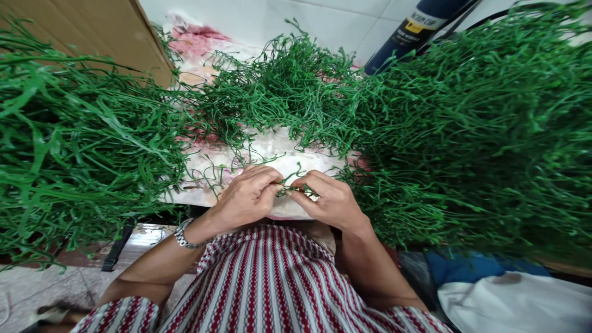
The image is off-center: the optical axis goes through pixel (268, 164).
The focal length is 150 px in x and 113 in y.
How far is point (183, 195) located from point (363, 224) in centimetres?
28.7

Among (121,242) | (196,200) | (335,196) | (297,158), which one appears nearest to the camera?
(335,196)

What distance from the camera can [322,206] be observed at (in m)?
0.19

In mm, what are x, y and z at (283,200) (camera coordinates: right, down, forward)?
(28, 90, 272)

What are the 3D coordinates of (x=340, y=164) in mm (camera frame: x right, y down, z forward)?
(154, 1, 316)

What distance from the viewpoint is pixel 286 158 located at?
31.7 centimetres

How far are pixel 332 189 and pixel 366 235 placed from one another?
4.02 inches

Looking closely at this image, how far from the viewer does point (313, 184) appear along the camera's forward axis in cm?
18.4

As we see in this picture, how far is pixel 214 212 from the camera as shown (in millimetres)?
178

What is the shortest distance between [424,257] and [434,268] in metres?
0.05

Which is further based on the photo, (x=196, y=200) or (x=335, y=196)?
(x=196, y=200)

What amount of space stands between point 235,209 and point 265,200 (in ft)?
0.12

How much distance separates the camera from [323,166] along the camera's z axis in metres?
0.32

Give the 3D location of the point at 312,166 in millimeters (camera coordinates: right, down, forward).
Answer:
(95, 7, 315)

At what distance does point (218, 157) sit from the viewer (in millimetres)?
297

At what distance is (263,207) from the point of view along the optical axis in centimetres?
16.2

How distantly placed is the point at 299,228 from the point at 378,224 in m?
0.22

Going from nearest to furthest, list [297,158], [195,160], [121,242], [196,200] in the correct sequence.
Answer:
[196,200], [195,160], [297,158], [121,242]

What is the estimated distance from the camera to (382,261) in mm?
209

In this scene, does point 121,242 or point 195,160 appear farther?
point 121,242

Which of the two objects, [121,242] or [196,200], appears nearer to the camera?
[196,200]

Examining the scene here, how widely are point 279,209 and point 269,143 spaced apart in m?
0.18

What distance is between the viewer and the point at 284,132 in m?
0.34
